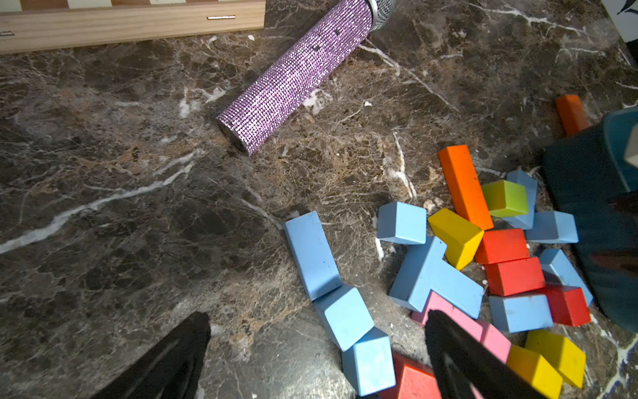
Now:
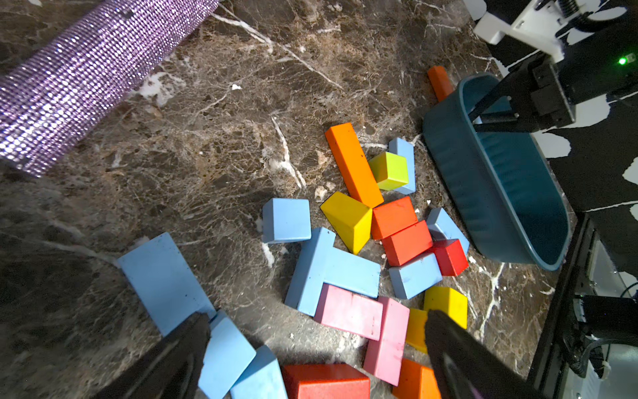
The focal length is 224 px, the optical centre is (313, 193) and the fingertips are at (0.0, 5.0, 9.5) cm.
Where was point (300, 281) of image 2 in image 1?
[409, 279]
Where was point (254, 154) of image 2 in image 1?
[376, 162]
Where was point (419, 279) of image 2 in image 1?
[525, 316]
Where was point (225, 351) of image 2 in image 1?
[353, 312]
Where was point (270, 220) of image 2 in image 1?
[392, 220]
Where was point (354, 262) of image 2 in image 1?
[458, 278]
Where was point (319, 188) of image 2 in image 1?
[427, 201]
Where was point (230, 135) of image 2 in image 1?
[360, 143]
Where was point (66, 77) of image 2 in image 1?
[278, 91]
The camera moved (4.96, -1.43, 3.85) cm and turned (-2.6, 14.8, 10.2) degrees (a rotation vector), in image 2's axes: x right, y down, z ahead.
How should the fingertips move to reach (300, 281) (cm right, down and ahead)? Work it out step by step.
In image 1: (409, 279)
Lens distortion: small
With the camera's turn undone = (409, 279) rotated by (2.6, -14.8, -10.2) degrees = (357, 250)
Disparity in x = 357 - 300 = 57 px
Pixels from centre = 357 - 313 = 44 px
Depth = (focal length * move right - pixels from centre * move ahead) / disparity = (224 * 4.96 - 44 * 3.85) / 57 = (1111.04 - 169.4) / 57 = 941.64 / 57 = 16.5 cm
Right of the camera ≈ -0.9 cm
Down from the camera ≈ 6.0 cm
From the fingertips = (right, down, depth) - fingertips = (-0.9, 6.0, 16.5) - (0.0, 5.0, 9.5) = (-0.9, 1.0, 7.0) cm
If I closed now, would that point be between the fingertips? no
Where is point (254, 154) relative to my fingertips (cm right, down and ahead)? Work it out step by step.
In image 1: (376, 162)
Lens distortion: small
With the camera's turn undone = (376, 162) rotated by (2.6, -14.8, -10.2) degrees = (310, 147)
Disparity in x = 310 - 254 = 56 px
Pixels from centre = 310 - 313 = -3 px
Depth = (focal length * move right - pixels from centre * move ahead) / disparity = (224 * 4.96 - (-3) * 3.85) / 56 = (1111.04 - (-11.55)) / 56 = 1122.59 / 56 = 20.0 cm
Right of the camera ≈ -5.2 cm
Down from the camera ≈ -3.3 cm
From the fingertips = (right, down, depth) - fingertips = (-5.2, -3.3, 20.0) - (0.0, 5.0, 9.5) = (-5.2, -8.3, 10.5) cm
If I closed now, would that point be between the fingertips? no
